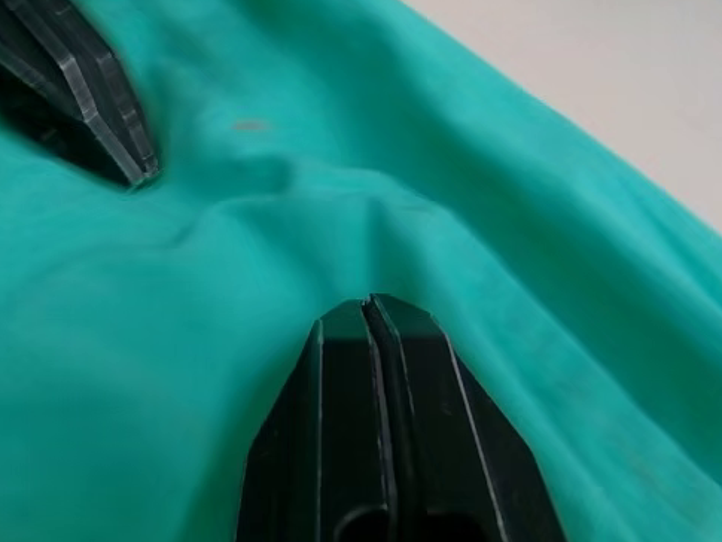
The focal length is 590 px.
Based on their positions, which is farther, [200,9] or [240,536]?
[200,9]

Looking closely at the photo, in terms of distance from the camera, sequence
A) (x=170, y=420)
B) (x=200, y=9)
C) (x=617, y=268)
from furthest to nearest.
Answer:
(x=200, y=9) → (x=617, y=268) → (x=170, y=420)

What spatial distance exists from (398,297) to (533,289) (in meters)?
0.031

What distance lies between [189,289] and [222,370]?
1.7 centimetres

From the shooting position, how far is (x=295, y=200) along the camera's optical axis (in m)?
0.114

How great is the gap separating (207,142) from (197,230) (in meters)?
0.029

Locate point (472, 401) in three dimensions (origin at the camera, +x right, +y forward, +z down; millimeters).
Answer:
(13, 70, 15)

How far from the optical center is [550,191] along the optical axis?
12.0cm

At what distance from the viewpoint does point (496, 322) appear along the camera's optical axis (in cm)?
10.7

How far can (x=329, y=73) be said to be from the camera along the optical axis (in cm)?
15.0

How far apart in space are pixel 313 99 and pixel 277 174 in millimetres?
33

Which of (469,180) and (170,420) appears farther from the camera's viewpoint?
(469,180)

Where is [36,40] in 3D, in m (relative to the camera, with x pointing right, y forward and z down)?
(-0.071, 0.123, -0.050)

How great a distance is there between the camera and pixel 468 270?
11.2cm

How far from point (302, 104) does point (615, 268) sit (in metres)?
0.081

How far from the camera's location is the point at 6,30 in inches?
4.86

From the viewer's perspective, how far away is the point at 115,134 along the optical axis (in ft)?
0.405

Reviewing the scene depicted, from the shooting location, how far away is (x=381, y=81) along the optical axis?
0.143 metres

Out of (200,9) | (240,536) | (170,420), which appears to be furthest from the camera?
(200,9)

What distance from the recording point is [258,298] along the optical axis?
101mm

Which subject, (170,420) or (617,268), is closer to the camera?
(170,420)

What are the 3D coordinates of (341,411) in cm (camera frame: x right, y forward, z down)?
(-0.2, 6.5, 1.6)

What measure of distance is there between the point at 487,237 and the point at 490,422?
5.8 cm
